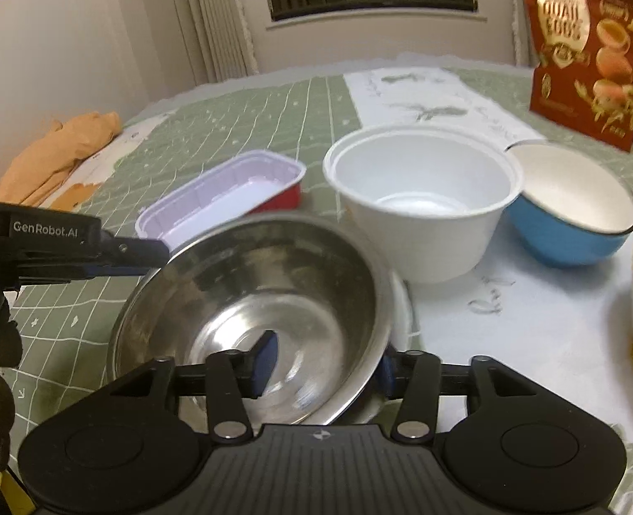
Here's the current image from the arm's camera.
Question: So how far is the point at (390,381) from the white paper bowl at (422,192)?
Answer: The segment joining the point at (390,381) and the white paper bowl at (422,192) has a length of 239mm.

Question: So how far is the point at (156,290) from the steel bowl at (255,284)?
Answer: The segment joining the point at (156,290) and the steel bowl at (255,284) has a length of 62mm.

Question: So how far is the point at (427,488) from the blue bowl at (567,234)?
Answer: The segment joining the point at (427,488) and the blue bowl at (567,234) has a length of 216mm.

